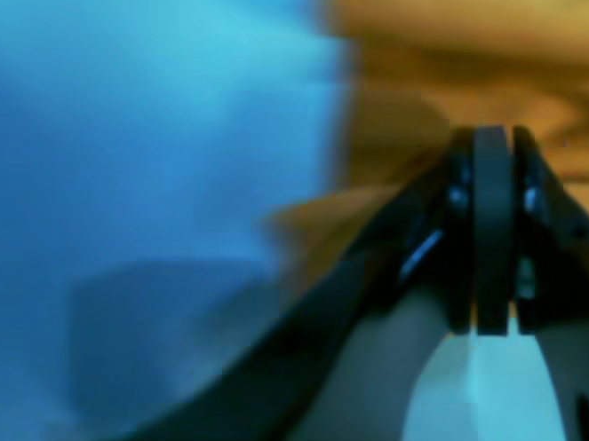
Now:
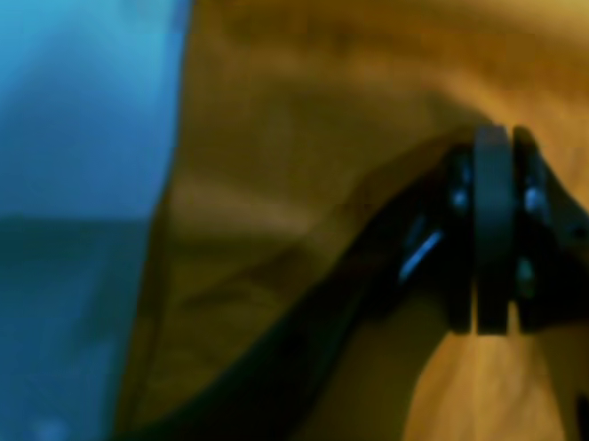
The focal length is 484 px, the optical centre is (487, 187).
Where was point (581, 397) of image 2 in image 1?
on the gripper
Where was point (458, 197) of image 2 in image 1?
on the gripper
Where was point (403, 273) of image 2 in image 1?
on the gripper
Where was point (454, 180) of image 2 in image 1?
on the gripper
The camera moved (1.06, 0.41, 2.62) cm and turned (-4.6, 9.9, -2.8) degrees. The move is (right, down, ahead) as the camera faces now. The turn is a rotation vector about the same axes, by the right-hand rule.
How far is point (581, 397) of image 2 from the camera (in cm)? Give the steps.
Match in image 1: it moves with the camera, so can't triangulate
Depth ≈ 8.1 cm
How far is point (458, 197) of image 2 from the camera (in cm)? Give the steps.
Match in image 1: it moves with the camera, so can't triangulate
Depth ≈ 9.3 cm
